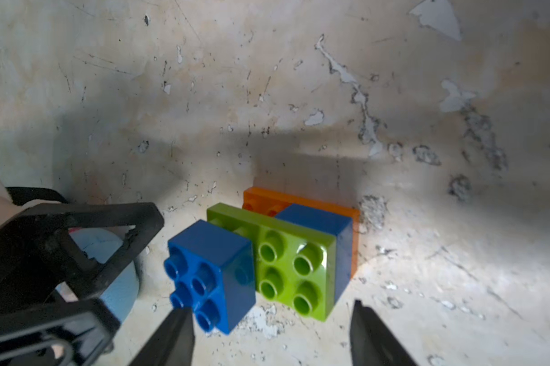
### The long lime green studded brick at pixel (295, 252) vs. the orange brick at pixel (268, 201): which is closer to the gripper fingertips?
the long lime green studded brick

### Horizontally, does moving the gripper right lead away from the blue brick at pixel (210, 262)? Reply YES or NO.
YES

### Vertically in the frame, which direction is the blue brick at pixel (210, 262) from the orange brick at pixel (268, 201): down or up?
down

